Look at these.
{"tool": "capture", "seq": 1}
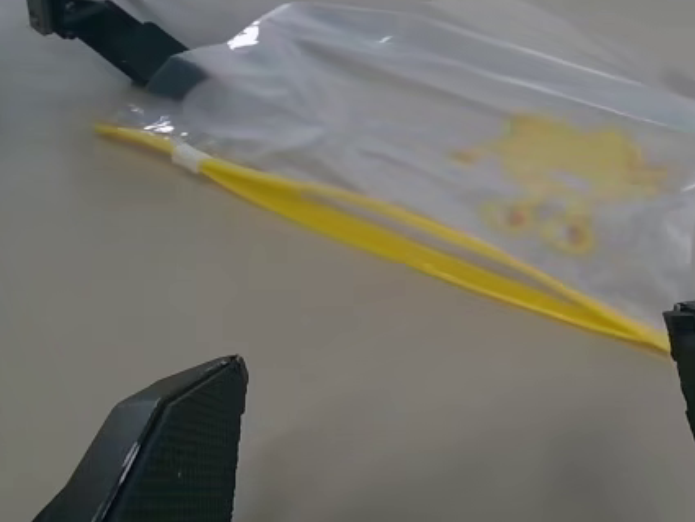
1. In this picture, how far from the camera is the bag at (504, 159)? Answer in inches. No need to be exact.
9
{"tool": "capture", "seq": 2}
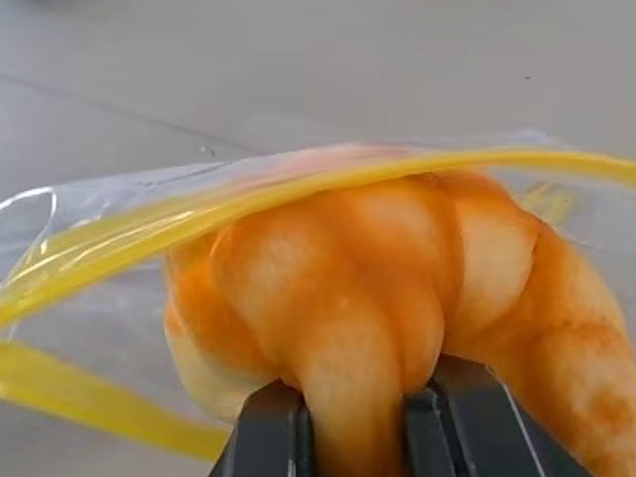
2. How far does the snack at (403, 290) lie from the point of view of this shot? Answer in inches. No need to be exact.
3
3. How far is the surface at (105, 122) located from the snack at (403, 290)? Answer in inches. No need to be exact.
10
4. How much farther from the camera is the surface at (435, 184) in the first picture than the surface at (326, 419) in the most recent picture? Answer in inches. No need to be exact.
6
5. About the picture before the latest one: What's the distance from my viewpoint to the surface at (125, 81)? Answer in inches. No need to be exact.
10
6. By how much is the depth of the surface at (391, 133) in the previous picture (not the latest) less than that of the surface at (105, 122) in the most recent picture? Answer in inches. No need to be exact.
3
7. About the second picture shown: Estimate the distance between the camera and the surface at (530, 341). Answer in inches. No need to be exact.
4
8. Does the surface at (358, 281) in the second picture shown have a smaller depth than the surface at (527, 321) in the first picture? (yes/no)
yes
